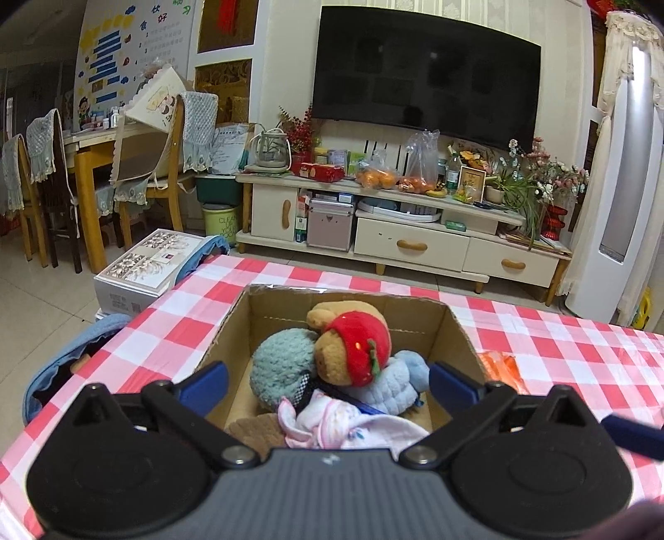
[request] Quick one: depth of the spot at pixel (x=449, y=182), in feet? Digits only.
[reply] 4.2
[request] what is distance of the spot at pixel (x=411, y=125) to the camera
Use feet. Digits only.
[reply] 4.1
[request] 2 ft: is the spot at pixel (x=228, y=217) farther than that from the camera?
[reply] Yep
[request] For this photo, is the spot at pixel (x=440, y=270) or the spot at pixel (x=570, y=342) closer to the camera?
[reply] spot at pixel (x=570, y=342)
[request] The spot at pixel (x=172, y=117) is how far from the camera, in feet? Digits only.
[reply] 3.4
